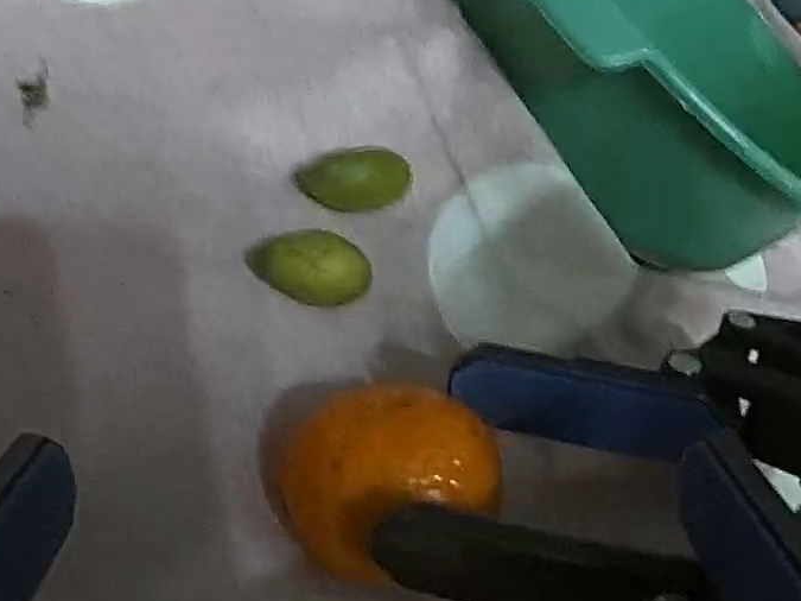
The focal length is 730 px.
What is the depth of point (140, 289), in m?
0.161
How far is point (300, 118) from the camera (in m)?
0.216
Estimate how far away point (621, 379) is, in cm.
13.8
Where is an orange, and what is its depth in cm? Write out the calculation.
Position in the image: (380, 447)
Edges: (293, 532), (474, 416)
Apparent span = sqrt((474 - 293)^2 + (532 - 416)^2) = 215 px
True span: about 4.1 cm
Distance from the camera = focal length * true span / apparent span = 730 * 4.1 / 215 = 13.9 cm
